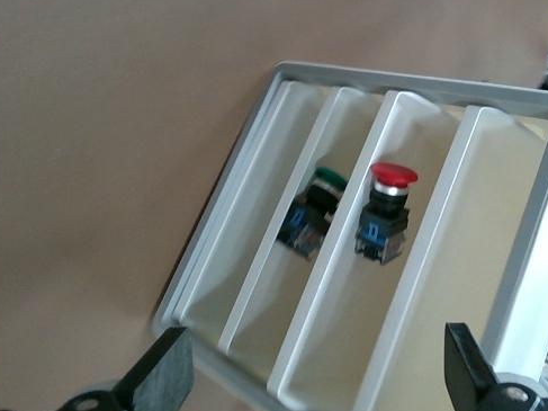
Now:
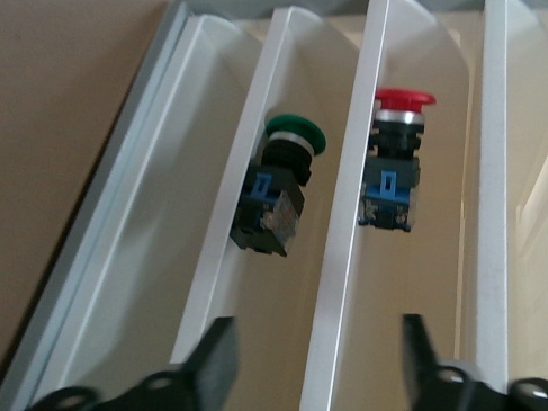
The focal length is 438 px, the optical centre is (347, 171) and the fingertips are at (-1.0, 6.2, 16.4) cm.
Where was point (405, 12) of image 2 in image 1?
[412, 105]
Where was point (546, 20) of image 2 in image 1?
[524, 122]
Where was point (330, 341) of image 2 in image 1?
[300, 326]
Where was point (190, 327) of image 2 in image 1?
[243, 295]
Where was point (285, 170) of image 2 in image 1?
[313, 209]
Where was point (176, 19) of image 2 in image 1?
[272, 85]
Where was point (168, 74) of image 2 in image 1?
[263, 125]
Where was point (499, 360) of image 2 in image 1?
[380, 367]
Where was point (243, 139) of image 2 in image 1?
[293, 182]
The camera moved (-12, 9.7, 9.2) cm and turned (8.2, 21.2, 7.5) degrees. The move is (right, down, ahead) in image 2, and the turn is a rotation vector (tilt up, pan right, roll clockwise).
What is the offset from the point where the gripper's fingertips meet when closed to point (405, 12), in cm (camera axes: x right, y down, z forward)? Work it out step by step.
Same point in image 1: (412, 105)
Lens distortion: small
Without the rotation = (412, 105) rotated by (-8.2, -21.2, -7.5) degrees = (243, 171)
Disparity in x = 243 - 405 = -162 px
Pixels from centre = 243 - 347 = -104 px
Depth = (focal length * move right - pixels from centre * move ahead) / disparity = (438 * (-12) - (-104) * 9.2) / (-162) = (-5256 - (-956.8)) / (-162) = -4299.2 / (-162) = 26.5 cm
Right of the camera = (x - centre x) * depth / focal length = (405 - 347) * 26.5 / 438 = 3.5 cm
Down from the camera = (y - centre y) * depth / focal length = (12 - 171) * 26.5 / 438 = -9.6 cm
Offset = (right, down, depth) - fingertips = (3.5, -9.6, 26.5) - (-1.0, 6.2, 16.4) = (4.5, -15.8, 10.1) cm
Between the fingers? no
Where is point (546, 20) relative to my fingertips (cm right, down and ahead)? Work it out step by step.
Same point in image 1: (524, 122)
Lens distortion: small
Without the rotation = (524, 122) rotated by (-8.2, -21.2, -7.5) degrees = (349, 176)
Disparity in x = 349 - 546 = -197 px
Pixels from centre = 349 - 347 = 2 px
Depth = (focal length * move right - pixels from centre * move ahead) / disparity = (438 * (-12) - 2 * 9.2) / (-197) = (-5256 - 18.4) / (-197) = -5274.4 / (-197) = 26.8 cm
Right of the camera = (x - centre x) * depth / focal length = (546 - 347) * 26.8 / 438 = 12.2 cm
Down from the camera = (y - centre y) * depth / focal length = (20 - 171) * 26.8 / 438 = -9.2 cm
Offset = (right, down, depth) - fingertips = (12.2, -9.2, 26.8) - (-1.0, 6.2, 16.4) = (13.2, -15.4, 10.4) cm
Between the fingers? no
